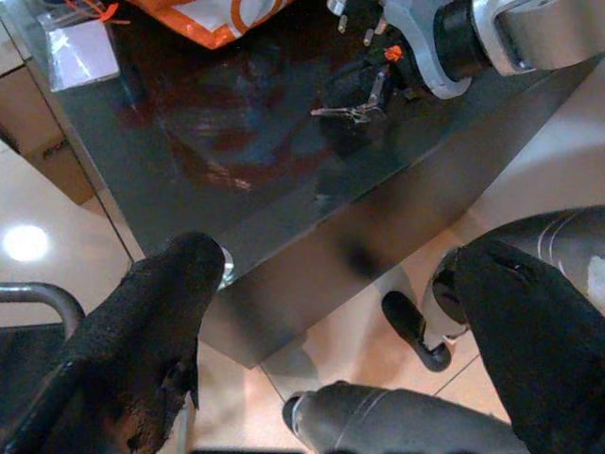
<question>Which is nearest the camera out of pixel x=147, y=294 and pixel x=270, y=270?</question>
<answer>Pixel x=147, y=294.</answer>
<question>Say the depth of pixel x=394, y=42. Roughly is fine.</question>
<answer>0.24m.</answer>
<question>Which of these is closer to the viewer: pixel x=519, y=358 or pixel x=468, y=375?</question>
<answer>Pixel x=519, y=358.</answer>
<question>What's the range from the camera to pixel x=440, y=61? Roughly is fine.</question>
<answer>0.24m.</answer>
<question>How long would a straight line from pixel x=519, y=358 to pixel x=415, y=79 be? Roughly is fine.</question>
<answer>0.22m.</answer>
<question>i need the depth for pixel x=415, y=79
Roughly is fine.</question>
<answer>0.25m.</answer>
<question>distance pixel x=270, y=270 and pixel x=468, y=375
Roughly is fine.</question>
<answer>0.63m.</answer>
